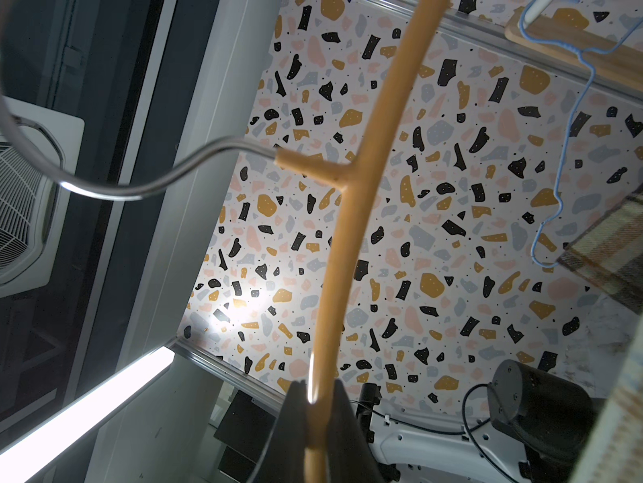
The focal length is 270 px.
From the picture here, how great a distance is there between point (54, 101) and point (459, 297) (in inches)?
78.97

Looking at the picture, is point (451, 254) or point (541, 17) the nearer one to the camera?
point (541, 17)

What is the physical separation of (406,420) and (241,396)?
0.732m

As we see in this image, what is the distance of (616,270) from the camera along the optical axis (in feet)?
1.050

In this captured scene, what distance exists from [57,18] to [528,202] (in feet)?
6.755

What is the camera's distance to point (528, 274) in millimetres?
672

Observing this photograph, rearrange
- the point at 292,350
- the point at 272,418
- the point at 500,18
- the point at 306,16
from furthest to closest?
the point at 272,418 → the point at 292,350 → the point at 306,16 → the point at 500,18

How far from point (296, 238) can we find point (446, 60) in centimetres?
55.5

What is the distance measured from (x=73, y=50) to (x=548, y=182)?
6.821 feet

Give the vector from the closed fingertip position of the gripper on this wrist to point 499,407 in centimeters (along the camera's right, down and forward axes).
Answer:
(19.0, 11.4, 19.6)

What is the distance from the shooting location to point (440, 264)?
71.1 cm

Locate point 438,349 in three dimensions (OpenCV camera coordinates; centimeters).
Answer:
(31.4, 26.9, 73.4)

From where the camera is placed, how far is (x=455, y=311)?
71.6 cm

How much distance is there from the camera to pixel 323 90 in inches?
27.88

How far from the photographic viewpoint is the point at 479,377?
72.1 cm

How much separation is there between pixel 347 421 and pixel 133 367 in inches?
31.85

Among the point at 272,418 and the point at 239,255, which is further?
the point at 272,418

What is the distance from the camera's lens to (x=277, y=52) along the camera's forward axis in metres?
0.711

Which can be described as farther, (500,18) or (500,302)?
(500,302)

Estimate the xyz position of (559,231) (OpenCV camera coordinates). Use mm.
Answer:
(563, -23, 649)

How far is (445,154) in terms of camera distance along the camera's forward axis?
678 mm

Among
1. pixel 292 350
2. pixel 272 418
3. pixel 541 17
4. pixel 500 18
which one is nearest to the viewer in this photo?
pixel 541 17

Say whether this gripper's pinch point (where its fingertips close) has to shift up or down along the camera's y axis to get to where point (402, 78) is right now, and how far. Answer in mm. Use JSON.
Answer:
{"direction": "up", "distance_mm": 87}

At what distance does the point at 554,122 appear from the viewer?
62.4cm

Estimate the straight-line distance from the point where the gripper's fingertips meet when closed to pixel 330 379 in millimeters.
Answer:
25

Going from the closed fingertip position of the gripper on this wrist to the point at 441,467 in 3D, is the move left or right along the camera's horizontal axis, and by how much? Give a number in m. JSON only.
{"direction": "right", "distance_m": 0.151}

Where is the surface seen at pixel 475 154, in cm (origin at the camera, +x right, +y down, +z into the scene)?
(37.5, -19.7, 66.5)
